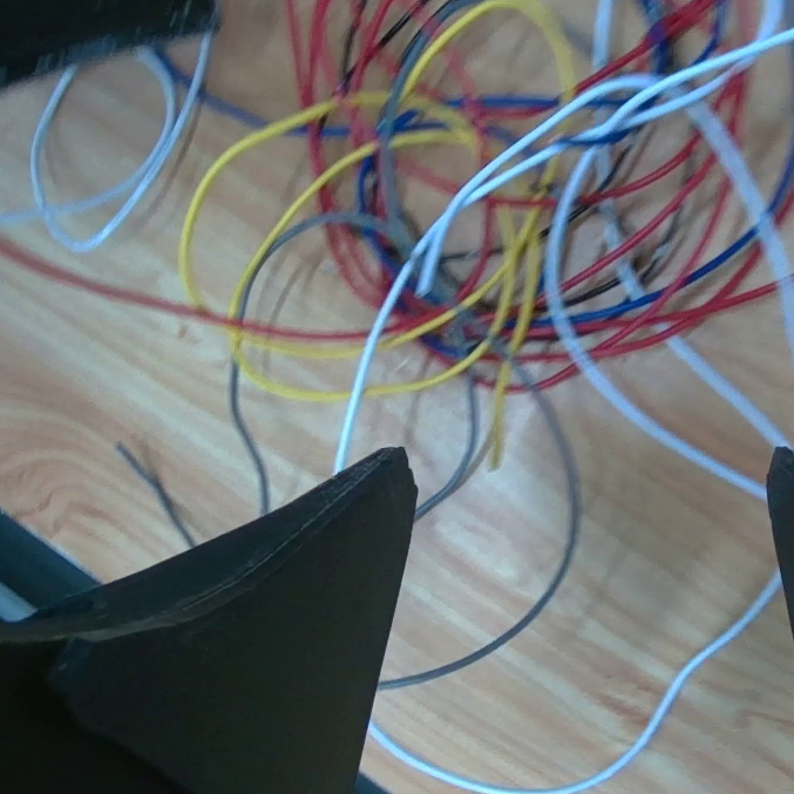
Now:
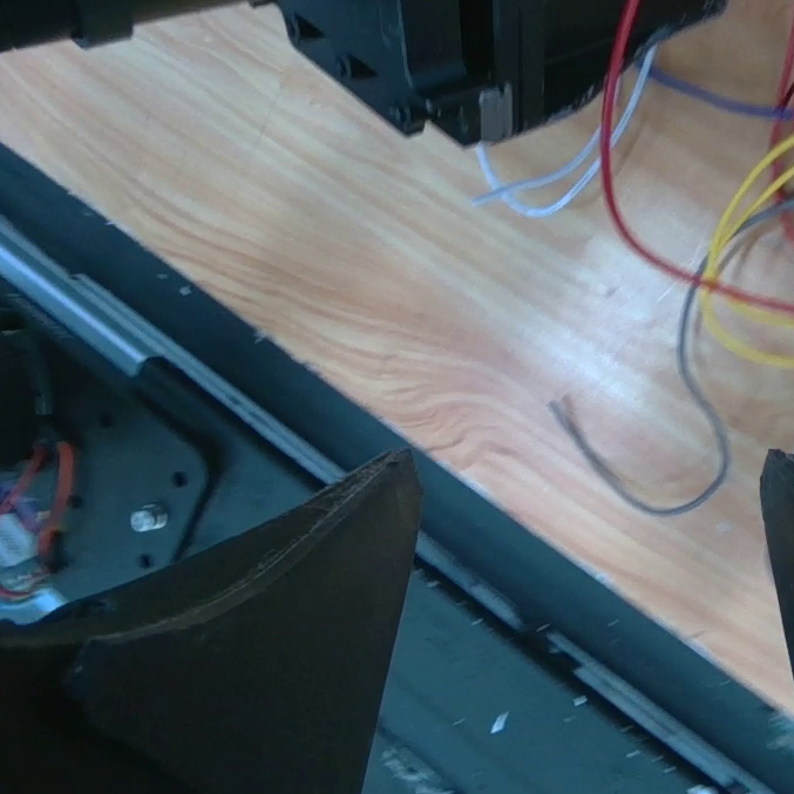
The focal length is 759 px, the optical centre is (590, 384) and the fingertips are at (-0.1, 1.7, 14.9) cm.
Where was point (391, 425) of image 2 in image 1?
out of view
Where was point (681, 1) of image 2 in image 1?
[127, 14]
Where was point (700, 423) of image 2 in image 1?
[279, 468]
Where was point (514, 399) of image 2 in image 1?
[97, 453]
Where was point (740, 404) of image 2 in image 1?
[308, 444]
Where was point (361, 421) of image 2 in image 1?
out of view
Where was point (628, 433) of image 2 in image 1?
[210, 483]
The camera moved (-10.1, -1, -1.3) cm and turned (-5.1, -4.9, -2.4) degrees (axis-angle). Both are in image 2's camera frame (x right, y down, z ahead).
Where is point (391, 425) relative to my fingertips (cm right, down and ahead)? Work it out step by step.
Match in image 1: out of view, so can't triangulate
Depth by eye ≈ 26.1 cm
Right of the camera = (x − centre x) × depth / focal length = (391 − 590) × 26.1 / 759 = -6.8 cm
Down from the camera = (y − centre y) × depth / focal length = (425 − 384) × 26.1 / 759 = 1.4 cm
Offset = (right, down, depth) − fingertips = (-6.8, 1.4, 26.1) − (-0.1, 1.7, 14.9) = (-6.7, -0.3, 11.2) cm
Would closing now pinch that exact spot? no
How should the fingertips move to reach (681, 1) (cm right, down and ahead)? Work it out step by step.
Match in image 1: (127, 14)
Lens distortion: small
Without the rotation = (127, 14) rotated by (5.1, 4.9, 2.4) degrees = (209, -72)
Parallax in x = 209 − 681 = -472 px
Pixels from centre = 209 − 590 = -381 px
Depth = (focal length × move right − pixels from centre × move ahead) / parallax = (759 × (-10.1) − (-381) × (-1.3)) / (-472) = (-7665.9 − 495.3) / (-472) = -8161.2 / (-472) = 17.3 cm
Right of the camera = (x − centre x) × depth / focal length = (681 − 590) × 17.3 / 759 = 2.1 cm
Down from the camera = (y − centre y) × depth / focal length = (1 − 384) × 17.3 / 759 = -8.7 cm
Offset = (right, down, depth) − fingertips = (2.1, -8.7, 17.3) − (-0.1, 1.7, 14.9) = (2.2, -10.4, 2.4) cm
Would closing now pinch that exact spot? no
